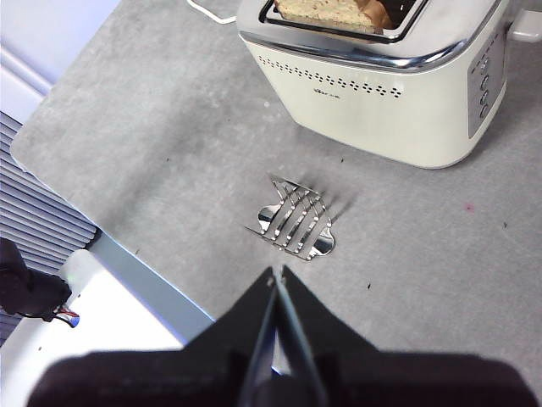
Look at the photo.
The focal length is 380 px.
Question for the scene: gripper goes 16 inches ahead in its facing direction — is the toaster at <399, 86> still beyond it?
Answer: no
Does aligning the hand with the toaster at <399, 86> involve moving right?
Answer: yes
